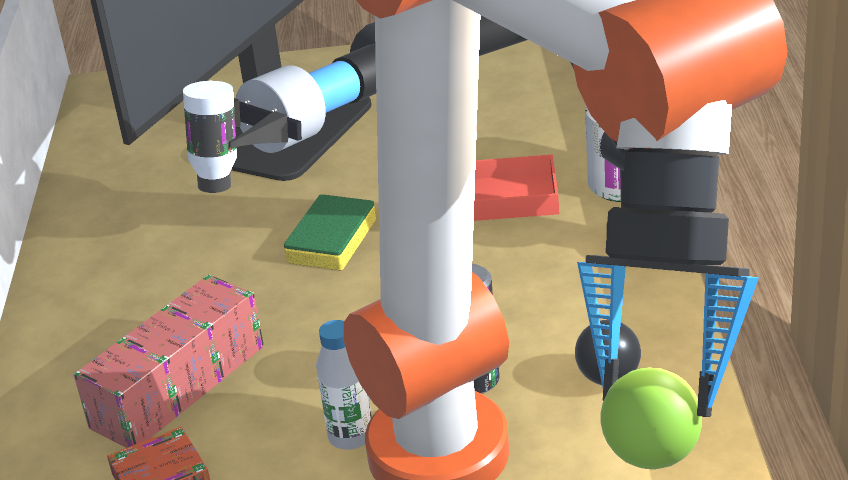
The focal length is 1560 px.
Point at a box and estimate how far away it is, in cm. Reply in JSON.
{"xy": [169, 361], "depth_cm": 157.2}
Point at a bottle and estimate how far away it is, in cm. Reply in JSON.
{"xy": [341, 391], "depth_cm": 150.0}
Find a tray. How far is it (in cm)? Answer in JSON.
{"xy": [515, 187], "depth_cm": 190.3}
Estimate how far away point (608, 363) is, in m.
1.170
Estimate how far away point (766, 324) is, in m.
2.650
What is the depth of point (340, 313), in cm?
172.9
